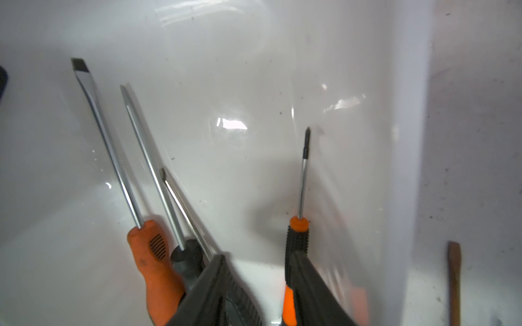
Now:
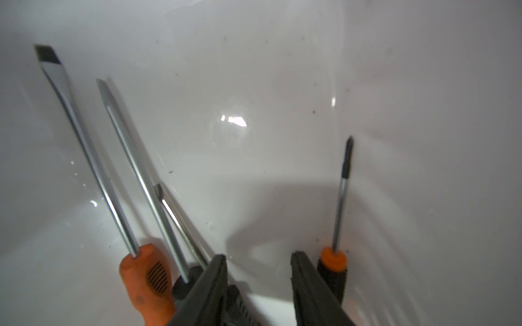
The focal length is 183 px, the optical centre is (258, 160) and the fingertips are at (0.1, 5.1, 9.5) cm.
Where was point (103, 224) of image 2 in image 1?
[114, 204]
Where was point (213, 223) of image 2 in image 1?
[205, 201]
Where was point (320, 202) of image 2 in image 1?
[288, 179]
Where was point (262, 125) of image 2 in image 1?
[245, 123]
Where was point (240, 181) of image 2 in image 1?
[228, 167]
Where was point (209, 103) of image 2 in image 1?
[205, 107]
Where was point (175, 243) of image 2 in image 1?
[175, 219]
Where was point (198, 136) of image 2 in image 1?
[195, 132]
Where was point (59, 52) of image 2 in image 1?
[88, 63]
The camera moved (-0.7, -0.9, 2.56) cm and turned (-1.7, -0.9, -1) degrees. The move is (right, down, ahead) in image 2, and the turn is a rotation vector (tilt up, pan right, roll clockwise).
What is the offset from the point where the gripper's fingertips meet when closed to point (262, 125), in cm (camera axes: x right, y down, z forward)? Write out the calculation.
Same point in image 1: (245, 123)
Lens distortion: small, but non-square pixels can throw off triangulation
Estimated depth: about 8.1 cm
Right of the camera = (x - centre x) * depth / focal length = (262 - 258) * 8.1 / 183 = 0.2 cm
Down from the camera = (y - centre y) * depth / focal length = (125 - 160) * 8.1 / 183 = -1.5 cm
From the fingertips = (right, down, depth) - fingertips = (0.2, -1.5, 8.1) - (0.1, 5.1, 9.5) = (0.1, -6.6, -1.4) cm
Would the fingertips close on that exact spot? no
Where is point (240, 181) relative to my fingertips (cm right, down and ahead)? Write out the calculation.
Same point in image 1: (228, 167)
Lens distortion: small
With the camera's turn undone = (228, 167) rotated by (1.7, 0.9, 1) degrees = (231, 161)
Shift in y = 161 - 181 = -20 px
Pixels from centre = 161 - 160 = 1 px
Depth = (focal length * move down - pixels from centre * move ahead) / shift = (183 * (-0.9) - 1 * 2.56) / (-20) = (-164.7 - 2.56) / (-20) = -167.26 / (-20) = 8.4 cm
Right of the camera = (x - centre x) * depth / focal length = (240 - 258) * 8.4 / 183 = -0.8 cm
Down from the camera = (y - centre y) * depth / focal length = (181 - 160) * 8.4 / 183 = 1.0 cm
From the fingertips = (right, down, depth) - fingertips = (-0.8, 1.0, 8.4) - (0.1, 5.1, 9.5) = (-0.9, -4.1, -1.1) cm
Would the fingertips close on that exact spot? no
